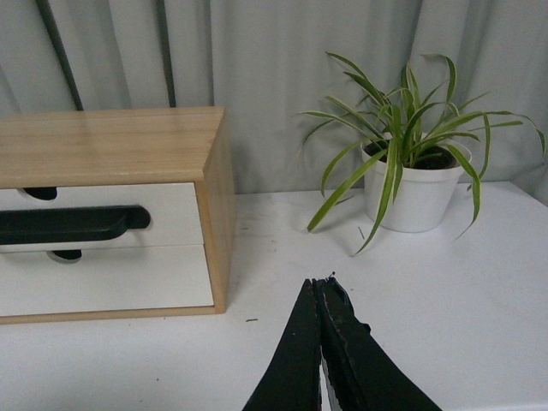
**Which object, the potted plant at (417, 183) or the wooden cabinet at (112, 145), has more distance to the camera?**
potted plant

